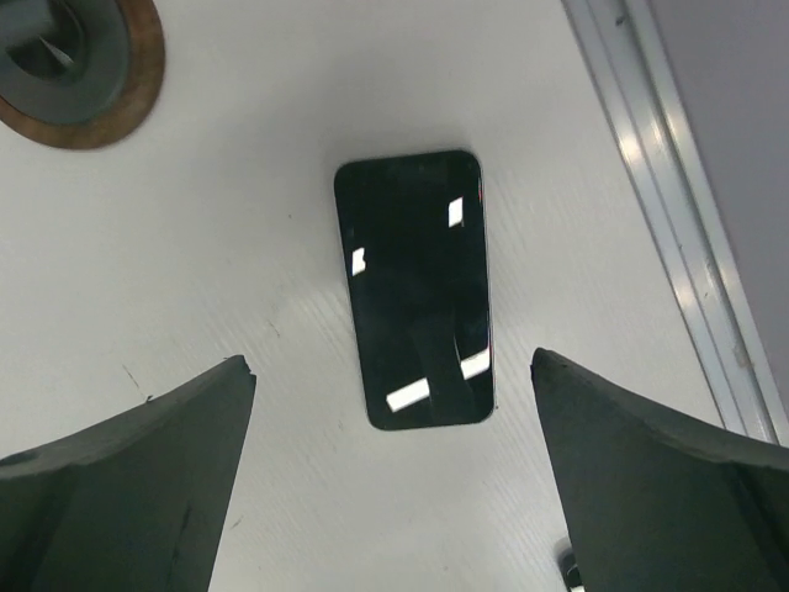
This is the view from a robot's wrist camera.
Hey, how wide's the phone?
2.8 inches
wondering how long the phone is
5.6 inches
Quick one: depth of the phone?
9.2 inches
